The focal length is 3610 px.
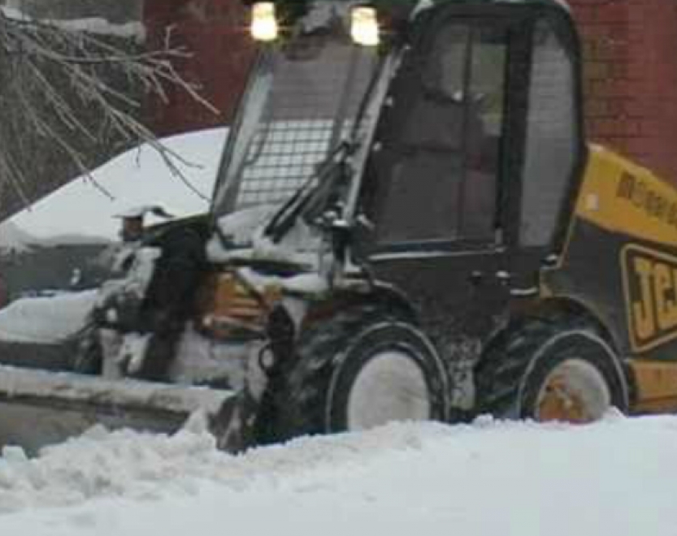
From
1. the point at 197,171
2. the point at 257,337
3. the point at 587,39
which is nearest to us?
the point at 257,337

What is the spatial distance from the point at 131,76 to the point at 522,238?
9.03 feet

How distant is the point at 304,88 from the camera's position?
16901mm

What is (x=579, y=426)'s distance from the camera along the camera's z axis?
16.7 metres

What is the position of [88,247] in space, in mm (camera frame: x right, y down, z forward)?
(-1412, -117, 20372)

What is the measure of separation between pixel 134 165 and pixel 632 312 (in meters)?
4.77

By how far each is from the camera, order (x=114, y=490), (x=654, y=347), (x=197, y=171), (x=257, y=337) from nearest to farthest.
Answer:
(x=114, y=490)
(x=257, y=337)
(x=654, y=347)
(x=197, y=171)

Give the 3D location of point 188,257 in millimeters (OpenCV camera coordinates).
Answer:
(-675, -49, 16295)

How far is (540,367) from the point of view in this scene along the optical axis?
55.3 feet

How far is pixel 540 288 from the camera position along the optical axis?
17269 millimetres

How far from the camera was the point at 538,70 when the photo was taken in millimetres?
17278

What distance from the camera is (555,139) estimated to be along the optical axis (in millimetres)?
17421

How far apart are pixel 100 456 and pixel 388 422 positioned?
93.5 inches

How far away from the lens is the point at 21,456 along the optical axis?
13.8 m

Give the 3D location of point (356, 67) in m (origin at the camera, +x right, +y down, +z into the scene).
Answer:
(0.08, -0.91, 16.39)

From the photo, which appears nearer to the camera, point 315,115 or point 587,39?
point 315,115

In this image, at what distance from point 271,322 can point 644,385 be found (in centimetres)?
343

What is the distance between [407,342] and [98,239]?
510 cm

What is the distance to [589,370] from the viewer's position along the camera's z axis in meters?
17.4

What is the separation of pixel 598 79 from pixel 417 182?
10211 mm

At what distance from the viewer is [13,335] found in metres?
16.9
